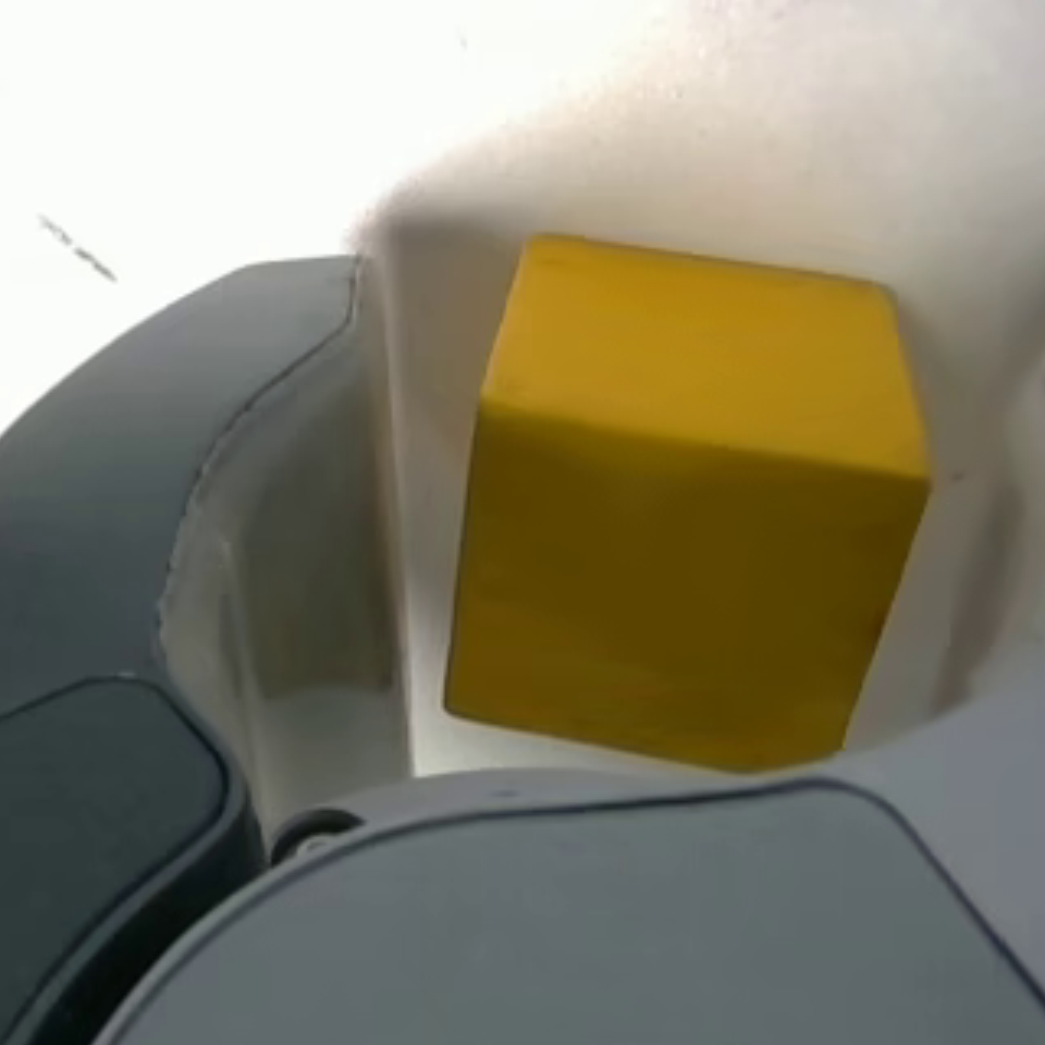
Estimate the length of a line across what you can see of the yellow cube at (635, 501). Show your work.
Actual span ~ 4.0 cm
Edges: (468, 477), (911, 543)
Span in pixels = sqrt((911 - 468)**2 + (543 - 477)**2) = 448 px
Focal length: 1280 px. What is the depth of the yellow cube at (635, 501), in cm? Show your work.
Depth = focal length * actual span / span in pixels = 1280 * 4.0 / 448 = 11.4 cm
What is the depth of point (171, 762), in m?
0.07
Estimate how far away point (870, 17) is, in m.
0.13
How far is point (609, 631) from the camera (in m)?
0.12
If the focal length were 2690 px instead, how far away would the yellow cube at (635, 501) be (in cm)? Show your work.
Depth = focal length * actual span / span in pixels = 2690 * 4.0 / 448 = 24.0 cm
